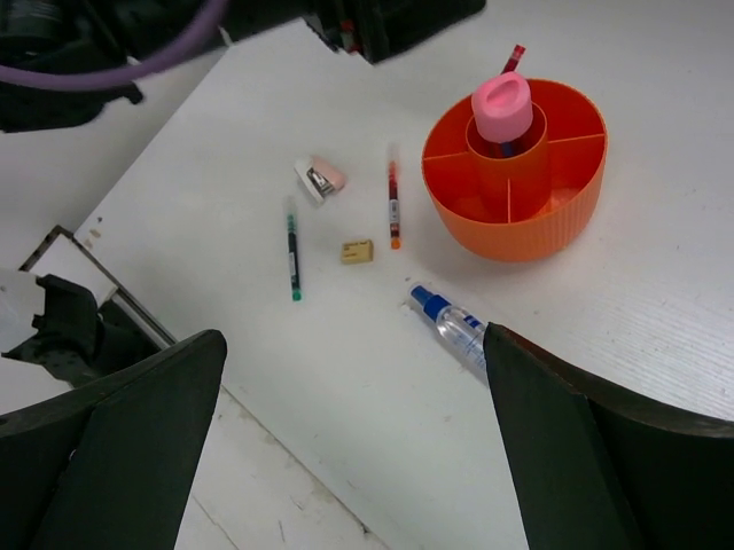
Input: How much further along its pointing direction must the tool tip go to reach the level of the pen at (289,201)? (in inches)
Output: The pen at (289,201) is 14.1 inches ahead.
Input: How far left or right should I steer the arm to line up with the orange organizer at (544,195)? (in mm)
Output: 161 millimeters to the right or so.
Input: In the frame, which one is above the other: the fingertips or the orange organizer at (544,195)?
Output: In the frame, the orange organizer at (544,195) is above the fingertips.
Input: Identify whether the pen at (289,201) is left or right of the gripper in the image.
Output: That's left.
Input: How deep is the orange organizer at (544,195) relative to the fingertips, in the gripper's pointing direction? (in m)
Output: Estimated 0.232 meters.
